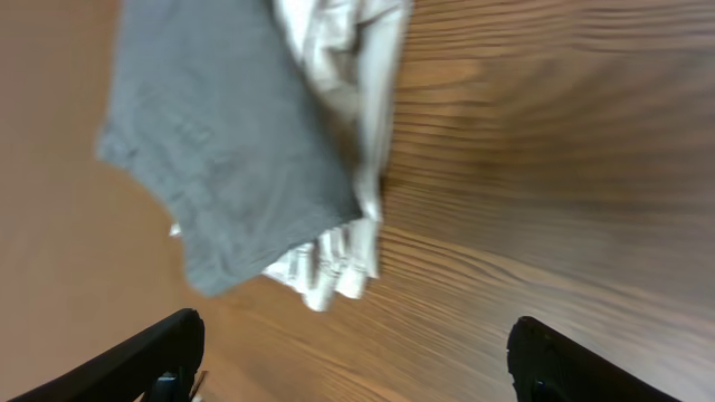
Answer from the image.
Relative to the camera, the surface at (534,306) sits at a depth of 23.3 centimeters.
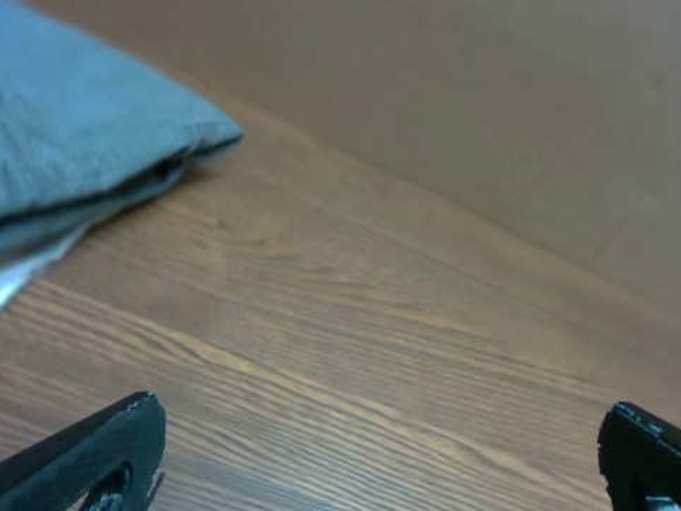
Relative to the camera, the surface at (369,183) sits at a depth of 54.7 centimeters.
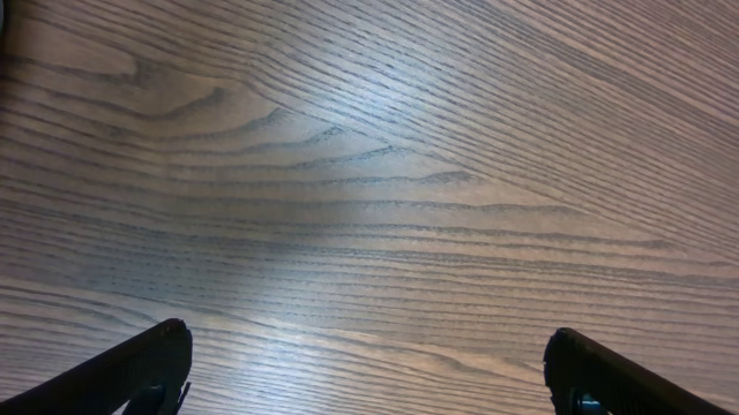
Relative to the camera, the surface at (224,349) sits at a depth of 22.3 centimeters.
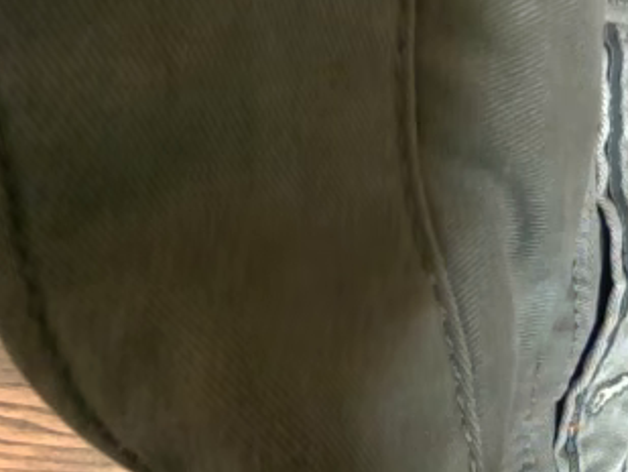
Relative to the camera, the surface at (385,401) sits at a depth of 7.5 centimeters.
